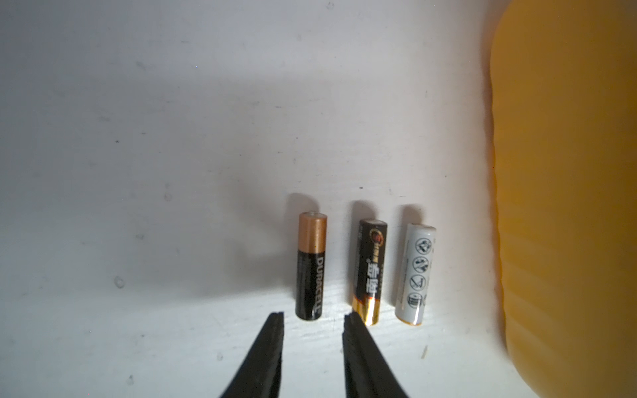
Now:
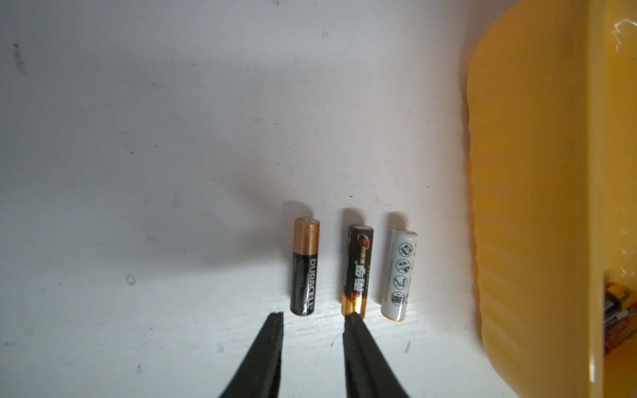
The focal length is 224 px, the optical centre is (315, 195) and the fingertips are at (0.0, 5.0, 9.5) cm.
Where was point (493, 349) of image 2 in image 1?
[518, 352]
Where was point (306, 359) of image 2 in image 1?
[313, 367]
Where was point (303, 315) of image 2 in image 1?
[310, 320]
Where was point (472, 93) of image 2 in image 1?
[498, 69]
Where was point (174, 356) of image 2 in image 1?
[169, 364]
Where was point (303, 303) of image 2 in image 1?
[310, 307]
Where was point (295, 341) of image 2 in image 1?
[301, 348]
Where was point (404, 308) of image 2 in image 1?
[422, 310]
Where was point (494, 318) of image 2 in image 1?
[520, 319]
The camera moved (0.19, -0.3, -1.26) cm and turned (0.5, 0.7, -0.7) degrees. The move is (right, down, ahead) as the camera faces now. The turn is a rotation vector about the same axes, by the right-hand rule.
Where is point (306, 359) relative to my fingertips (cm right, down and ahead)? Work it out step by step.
Match in image 1: (313, 367)
Lens distortion: small
With the camera's turn undone = (313, 367) rotated by (-0.5, -0.7, 0.7) degrees = (308, 370)
Shift in y = 370 - 359 = 11 px
Pixels from centre = 370 - 195 = 175 px
Depth = (focal length × move down - pixels from centre × move ahead) / shift = (224 × (-0.3) - 175 × (-1.26)) / 11 = (-67.2 - (-220.5)) / 11 = 153.3 / 11 = 13.9 cm
Right of the camera ≈ -0.5 cm
Down from the camera ≈ 9.6 cm
Offset = (right, down, depth) - fingertips = (-0.5, 9.6, 13.9) - (0.0, 5.0, 9.5) = (-0.5, 4.6, 4.4) cm
Between the fingers? no
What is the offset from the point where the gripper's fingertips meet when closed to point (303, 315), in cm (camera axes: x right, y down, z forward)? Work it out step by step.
Match in image 1: (310, 320)
Lens distortion: small
With the camera's turn undone = (310, 320) rotated by (-0.5, -0.7, 0.7) degrees = (306, 323)
Shift in y = 323 - 315 = 8 px, too small to triangulate
Estimated depth ≈ 12.2 cm
Right of the camera ≈ -0.6 cm
Down from the camera ≈ 6.2 cm
Offset = (right, down, depth) - fingertips = (-0.6, 6.2, 12.2) - (0.0, 5.0, 9.5) = (-0.6, 1.2, 2.7) cm
Between the fingers? no
